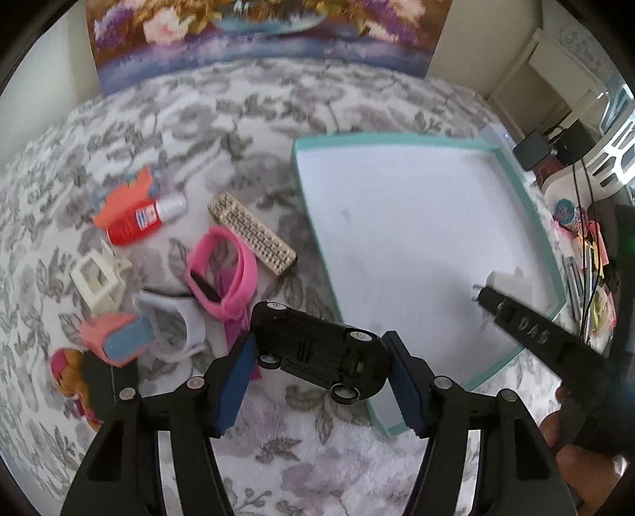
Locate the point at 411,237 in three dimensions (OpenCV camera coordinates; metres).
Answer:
(0.083, -0.030, 0.200)

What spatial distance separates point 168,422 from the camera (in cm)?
5.7

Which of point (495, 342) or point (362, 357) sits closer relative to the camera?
point (362, 357)

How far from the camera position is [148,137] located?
19.9 centimetres

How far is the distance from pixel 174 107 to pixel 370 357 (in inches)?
13.29

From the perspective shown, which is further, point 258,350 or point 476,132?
point 476,132

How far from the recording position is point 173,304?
0.427 feet

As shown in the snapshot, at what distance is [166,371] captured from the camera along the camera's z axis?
0.145 metres

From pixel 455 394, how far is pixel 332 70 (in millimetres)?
403

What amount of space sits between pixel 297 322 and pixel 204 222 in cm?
13.0

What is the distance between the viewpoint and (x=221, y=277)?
167 millimetres

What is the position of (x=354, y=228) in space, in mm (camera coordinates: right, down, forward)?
(31, -36, 194)

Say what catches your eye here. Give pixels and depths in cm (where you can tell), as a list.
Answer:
- upside-down black toy car (309, 340): 9.9 cm
- red glue bottle (135, 226): 15.5 cm
- teal-rimmed white tray (315, 220)
- pink-and-blue block (119, 340): 9.4 cm
- pink band (238, 274)
- patterned box (254, 234): 17.0 cm

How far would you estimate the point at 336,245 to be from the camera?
18.8cm

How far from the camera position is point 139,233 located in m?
0.159

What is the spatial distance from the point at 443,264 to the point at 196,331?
8.01 inches

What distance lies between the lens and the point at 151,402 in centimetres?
6.1

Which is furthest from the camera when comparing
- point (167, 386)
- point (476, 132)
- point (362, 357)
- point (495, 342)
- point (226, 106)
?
point (476, 132)
